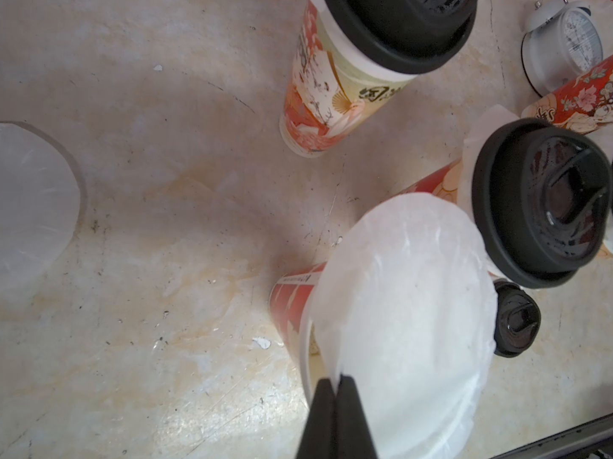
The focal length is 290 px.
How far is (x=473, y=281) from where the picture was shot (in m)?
0.11

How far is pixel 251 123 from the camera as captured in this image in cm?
28.6

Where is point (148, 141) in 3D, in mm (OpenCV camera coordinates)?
(-133, -70, 260)

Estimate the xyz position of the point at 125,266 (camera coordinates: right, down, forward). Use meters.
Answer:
(-0.143, 0.028, 0.245)

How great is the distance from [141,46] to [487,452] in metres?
0.54

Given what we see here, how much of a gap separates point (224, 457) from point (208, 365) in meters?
0.07

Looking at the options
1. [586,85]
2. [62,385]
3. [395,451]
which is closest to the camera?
[395,451]

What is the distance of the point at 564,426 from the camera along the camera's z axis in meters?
0.36

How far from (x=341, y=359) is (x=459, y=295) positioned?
0.06 m

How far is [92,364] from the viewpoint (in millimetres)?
232

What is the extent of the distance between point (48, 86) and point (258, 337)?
9.97 inches

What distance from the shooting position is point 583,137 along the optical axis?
0.14 m

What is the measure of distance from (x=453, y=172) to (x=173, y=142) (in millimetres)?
231

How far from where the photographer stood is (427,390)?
0.363 feet

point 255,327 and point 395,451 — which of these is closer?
point 395,451

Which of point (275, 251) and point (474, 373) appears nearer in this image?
point (474, 373)

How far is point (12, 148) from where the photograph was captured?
230 millimetres

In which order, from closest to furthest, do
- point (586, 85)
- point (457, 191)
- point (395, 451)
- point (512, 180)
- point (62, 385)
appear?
point (395, 451) → point (512, 180) → point (457, 191) → point (62, 385) → point (586, 85)

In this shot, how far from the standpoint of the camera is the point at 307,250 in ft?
0.94

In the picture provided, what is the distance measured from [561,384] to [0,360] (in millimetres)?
601

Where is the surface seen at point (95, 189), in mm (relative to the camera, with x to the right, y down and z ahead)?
(-166, -30, 246)

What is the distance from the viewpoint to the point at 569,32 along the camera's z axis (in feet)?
1.26
